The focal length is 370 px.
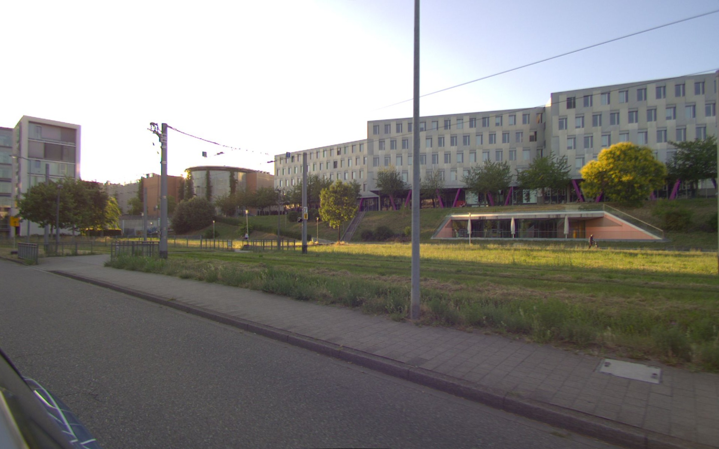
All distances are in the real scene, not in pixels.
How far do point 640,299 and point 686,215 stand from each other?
167ft

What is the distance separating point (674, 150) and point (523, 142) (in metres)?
24.6

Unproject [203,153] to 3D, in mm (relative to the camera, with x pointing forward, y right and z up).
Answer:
(20625, -8330, 3751)

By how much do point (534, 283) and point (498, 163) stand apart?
72.6 meters

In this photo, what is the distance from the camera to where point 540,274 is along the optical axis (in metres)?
10.5

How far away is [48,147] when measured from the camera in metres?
77.8

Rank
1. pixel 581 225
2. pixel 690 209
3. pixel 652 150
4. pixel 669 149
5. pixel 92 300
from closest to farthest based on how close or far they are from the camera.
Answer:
pixel 92 300, pixel 690 209, pixel 652 150, pixel 581 225, pixel 669 149

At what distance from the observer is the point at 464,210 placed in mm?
68281

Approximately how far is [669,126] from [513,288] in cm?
7661

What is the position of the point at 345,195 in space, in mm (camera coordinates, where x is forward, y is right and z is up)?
(53055, -1180, 3831)

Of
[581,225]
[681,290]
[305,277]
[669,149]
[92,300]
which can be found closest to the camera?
[681,290]

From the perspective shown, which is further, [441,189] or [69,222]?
[441,189]

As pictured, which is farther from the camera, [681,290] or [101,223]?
[101,223]

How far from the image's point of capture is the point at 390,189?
7984 centimetres

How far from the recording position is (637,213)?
50866 mm

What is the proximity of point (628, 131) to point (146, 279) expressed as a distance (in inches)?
3107

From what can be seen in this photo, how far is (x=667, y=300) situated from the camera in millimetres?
6547

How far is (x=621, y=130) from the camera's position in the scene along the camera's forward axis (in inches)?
2606

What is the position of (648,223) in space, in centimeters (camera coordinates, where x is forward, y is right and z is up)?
(4788, 3769, -6)

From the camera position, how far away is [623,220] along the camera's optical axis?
5001 centimetres

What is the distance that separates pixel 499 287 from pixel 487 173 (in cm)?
6708

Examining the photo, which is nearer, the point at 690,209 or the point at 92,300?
the point at 92,300

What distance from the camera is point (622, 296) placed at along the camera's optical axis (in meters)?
6.76
